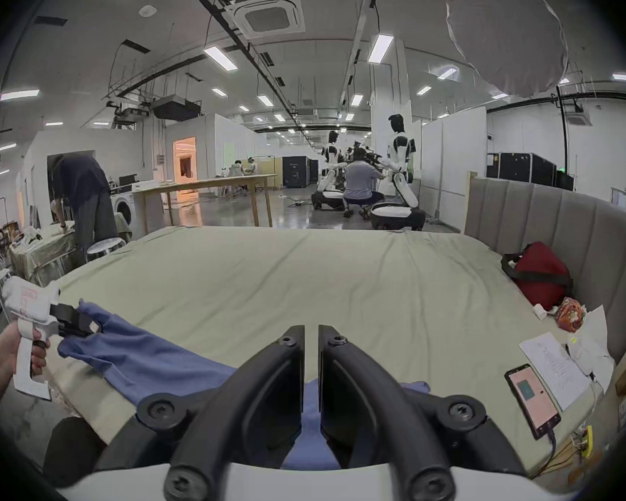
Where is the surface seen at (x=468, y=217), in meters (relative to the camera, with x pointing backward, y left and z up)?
(-0.970, -0.907, 0.181)

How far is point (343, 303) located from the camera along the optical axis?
500 millimetres

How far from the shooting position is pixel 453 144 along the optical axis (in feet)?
7.599

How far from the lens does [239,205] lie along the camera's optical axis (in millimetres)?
5127

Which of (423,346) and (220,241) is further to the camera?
(220,241)

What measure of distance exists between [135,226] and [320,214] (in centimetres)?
296.7

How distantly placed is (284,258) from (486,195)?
1037 millimetres

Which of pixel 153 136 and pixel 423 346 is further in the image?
pixel 153 136

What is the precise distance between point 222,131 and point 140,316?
7631mm

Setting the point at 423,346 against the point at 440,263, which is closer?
the point at 423,346

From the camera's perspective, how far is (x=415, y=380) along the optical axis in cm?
27.5

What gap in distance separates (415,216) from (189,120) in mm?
7703

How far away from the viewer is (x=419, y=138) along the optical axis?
3332 mm

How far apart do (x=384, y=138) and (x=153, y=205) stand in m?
5.577

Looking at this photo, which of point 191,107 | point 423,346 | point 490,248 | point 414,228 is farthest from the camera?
point 191,107

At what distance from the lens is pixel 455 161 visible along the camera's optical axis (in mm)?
2365

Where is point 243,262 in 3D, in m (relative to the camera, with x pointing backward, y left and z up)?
(-0.719, 0.251, -0.045)

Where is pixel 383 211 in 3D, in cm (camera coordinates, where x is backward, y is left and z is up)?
(-244.8, -88.3, 48.2)

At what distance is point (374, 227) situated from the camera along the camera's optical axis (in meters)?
2.628

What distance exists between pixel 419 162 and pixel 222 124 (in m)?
6.449

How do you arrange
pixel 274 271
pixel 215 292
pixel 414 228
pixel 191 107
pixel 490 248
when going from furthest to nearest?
pixel 191 107
pixel 414 228
pixel 490 248
pixel 274 271
pixel 215 292

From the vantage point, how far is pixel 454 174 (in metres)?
2.435

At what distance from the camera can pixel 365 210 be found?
3.181m
